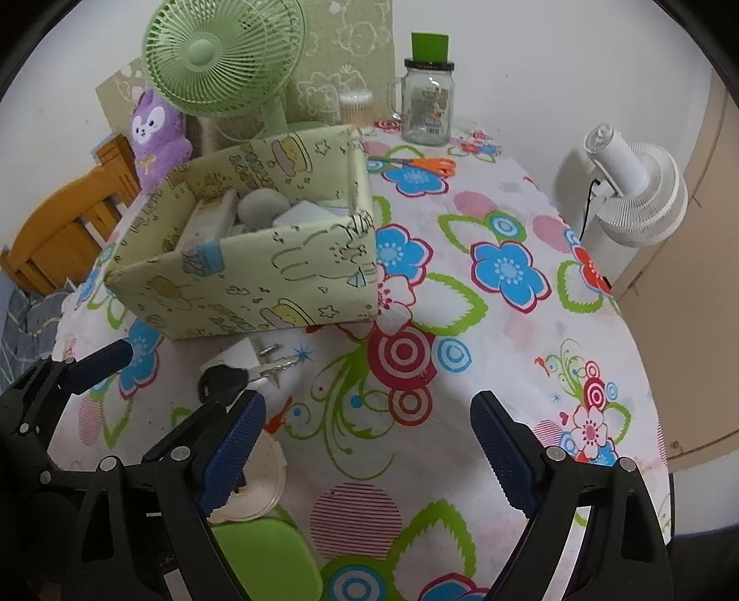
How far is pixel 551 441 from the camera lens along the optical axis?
0.157 m

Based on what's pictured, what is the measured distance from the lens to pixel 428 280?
0.775ft

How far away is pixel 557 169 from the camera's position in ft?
1.798

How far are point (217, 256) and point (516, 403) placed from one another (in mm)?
213

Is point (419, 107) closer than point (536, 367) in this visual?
No

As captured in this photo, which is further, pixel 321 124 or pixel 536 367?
pixel 321 124

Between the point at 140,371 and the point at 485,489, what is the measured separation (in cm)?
30.5

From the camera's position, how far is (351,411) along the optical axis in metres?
0.184

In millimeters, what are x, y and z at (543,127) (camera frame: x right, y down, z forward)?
(404, -432, 451)

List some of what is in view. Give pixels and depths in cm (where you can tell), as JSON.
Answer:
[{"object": "key", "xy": [222, 381], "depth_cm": 16.7}, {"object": "white fan", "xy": [633, 193]}, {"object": "box", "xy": [258, 286], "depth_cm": 16.4}, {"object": "green lid", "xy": [265, 559]}]

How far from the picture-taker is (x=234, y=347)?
187 millimetres

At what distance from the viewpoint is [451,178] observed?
0.322 meters

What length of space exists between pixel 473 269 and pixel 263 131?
0.372 m

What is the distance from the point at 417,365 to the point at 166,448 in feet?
0.535

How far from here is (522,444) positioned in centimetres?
7.2

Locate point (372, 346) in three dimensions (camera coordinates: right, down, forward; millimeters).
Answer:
(3, 22, 208)

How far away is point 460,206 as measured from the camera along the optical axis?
0.948ft

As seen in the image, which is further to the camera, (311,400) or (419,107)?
(419,107)
